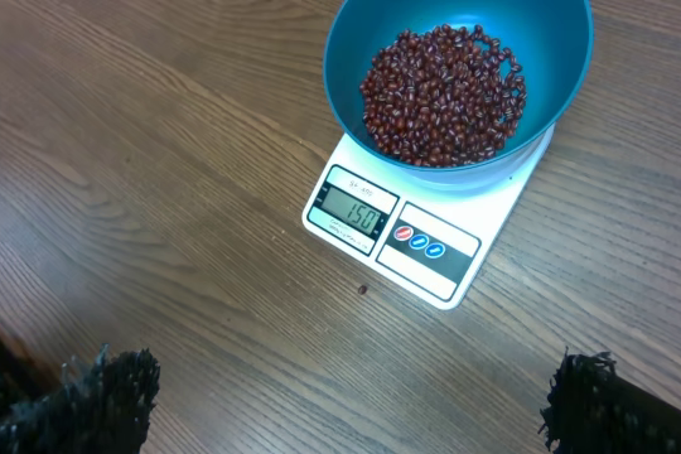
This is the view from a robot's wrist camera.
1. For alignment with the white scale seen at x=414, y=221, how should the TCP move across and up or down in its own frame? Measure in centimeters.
4.3 centimeters to the right, 6.2 centimeters down
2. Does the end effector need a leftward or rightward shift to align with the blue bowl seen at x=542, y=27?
right
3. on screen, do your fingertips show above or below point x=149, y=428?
above
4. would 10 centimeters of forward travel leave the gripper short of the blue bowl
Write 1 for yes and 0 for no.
1
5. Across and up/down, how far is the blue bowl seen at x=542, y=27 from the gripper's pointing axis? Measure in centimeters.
12.7 centimeters to the right, 8.0 centimeters up
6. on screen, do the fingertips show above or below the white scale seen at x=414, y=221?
below
